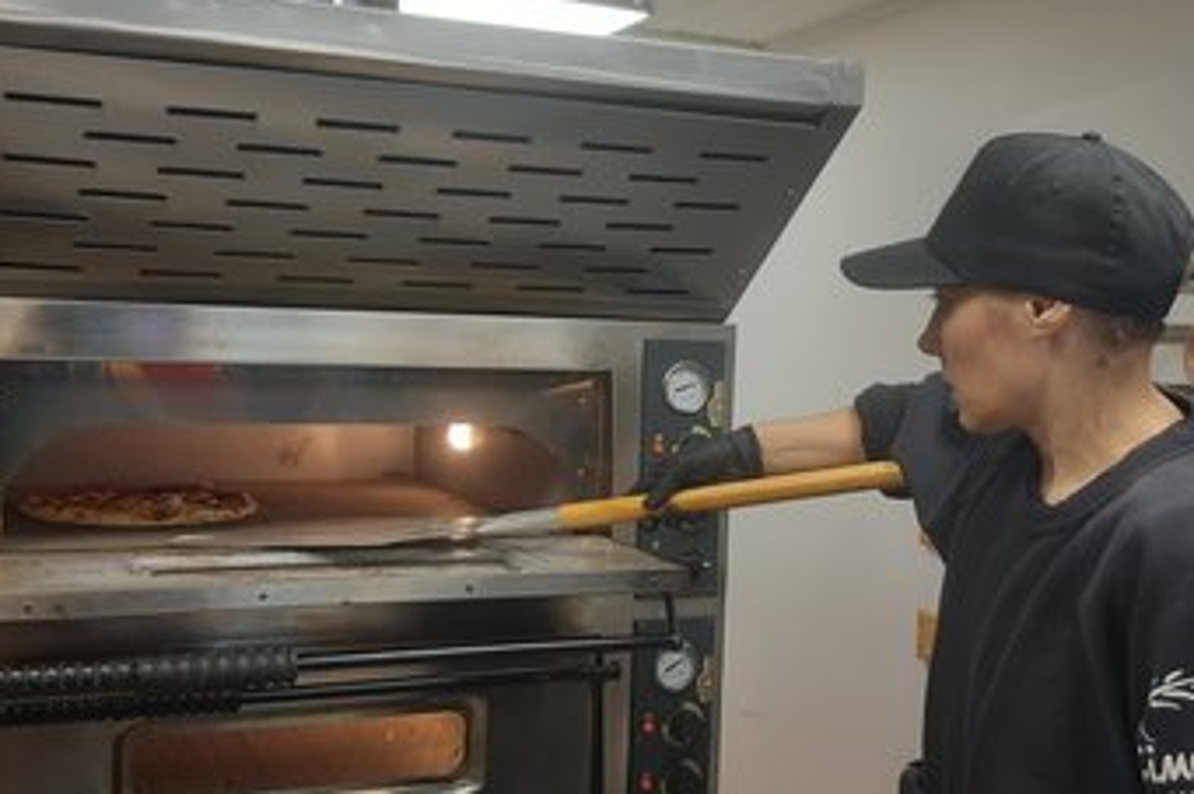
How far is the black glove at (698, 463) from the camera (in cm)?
161.0
